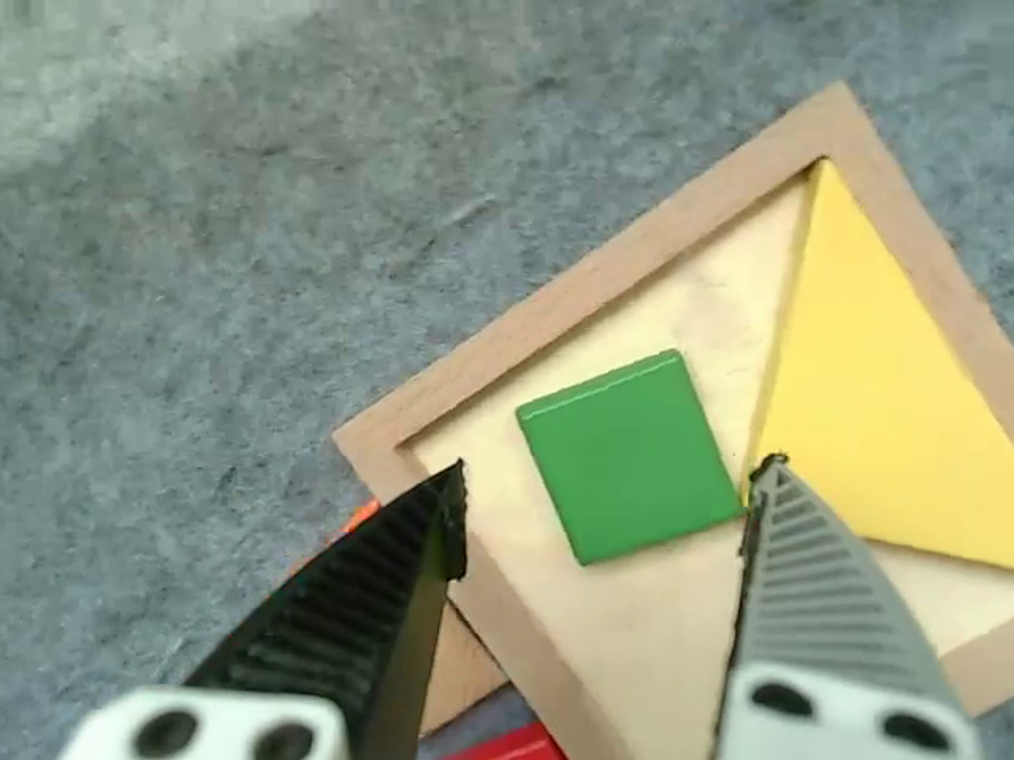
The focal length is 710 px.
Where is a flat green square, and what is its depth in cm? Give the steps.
Location: (629, 456)
Edges: (595, 376), (661, 543)
Apparent size = √((661 − 595)² + (543 − 376)²) = 180 px
True size ≈ 3.6 cm
Depth = focal length × true size / apparent size = 710 × 3.6 / 180 = 14.2 cm
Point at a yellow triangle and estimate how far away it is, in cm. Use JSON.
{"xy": [880, 412], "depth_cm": 13.6}
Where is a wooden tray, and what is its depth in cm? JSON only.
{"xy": [634, 255], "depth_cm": 13.5}
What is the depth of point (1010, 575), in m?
0.146
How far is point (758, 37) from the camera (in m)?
0.135
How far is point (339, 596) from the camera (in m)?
0.096
